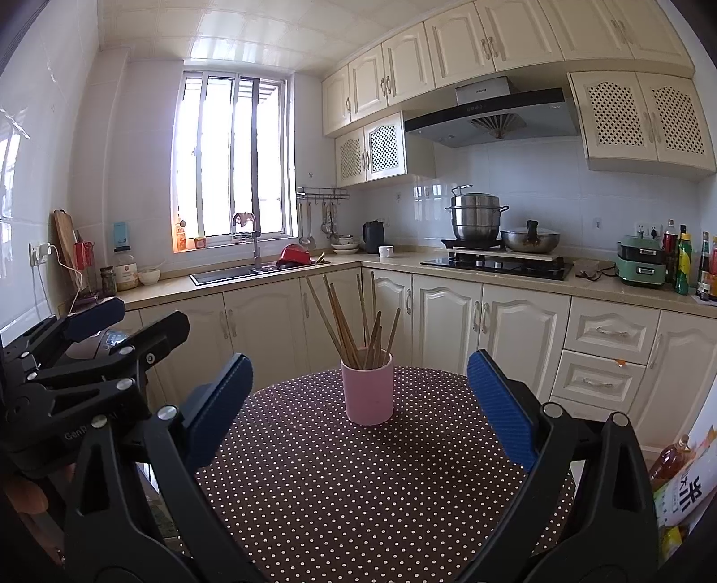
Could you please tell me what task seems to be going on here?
A gripper seems to be approaching the pink cup of sticks on the table, perhaps to handle it or the sticks.

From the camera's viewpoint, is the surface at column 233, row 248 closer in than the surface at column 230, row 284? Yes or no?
no

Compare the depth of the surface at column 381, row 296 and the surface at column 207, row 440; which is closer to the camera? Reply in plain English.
From the camera's viewpoint, the closer of the surface at column 381, row 296 and the surface at column 207, row 440 is the surface at column 207, row 440.

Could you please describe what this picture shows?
A kitchen with cream cabinets, a window over the sink and a stove with pots, seen past black gripper arms with blue pads that frame a table holding a pink cup of thin sticks.

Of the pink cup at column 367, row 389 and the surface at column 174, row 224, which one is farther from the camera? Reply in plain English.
Between the surface at column 174, row 224 and the pink cup at column 367, row 389, the object deeper in the scene is the surface at column 174, row 224.

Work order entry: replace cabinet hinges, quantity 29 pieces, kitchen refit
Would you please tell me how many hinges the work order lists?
29 pieces

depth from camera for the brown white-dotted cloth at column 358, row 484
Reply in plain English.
The camera is separated from the brown white-dotted cloth at column 358, row 484 by 0.3 m.

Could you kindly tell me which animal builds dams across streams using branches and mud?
The beaver

